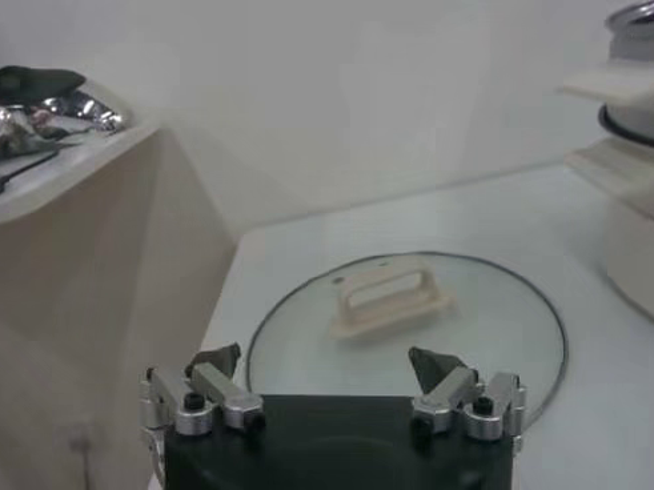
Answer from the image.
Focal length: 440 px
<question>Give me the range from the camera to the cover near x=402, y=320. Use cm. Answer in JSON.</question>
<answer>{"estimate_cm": 42.6}</answer>
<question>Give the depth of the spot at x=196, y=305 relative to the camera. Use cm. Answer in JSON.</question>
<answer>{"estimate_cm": 77.4}</answer>
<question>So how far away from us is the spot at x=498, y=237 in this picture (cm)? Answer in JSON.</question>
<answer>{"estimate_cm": 52.0}</answer>
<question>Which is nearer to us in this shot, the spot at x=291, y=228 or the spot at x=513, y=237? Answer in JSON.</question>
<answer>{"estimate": "spot at x=513, y=237"}</answer>
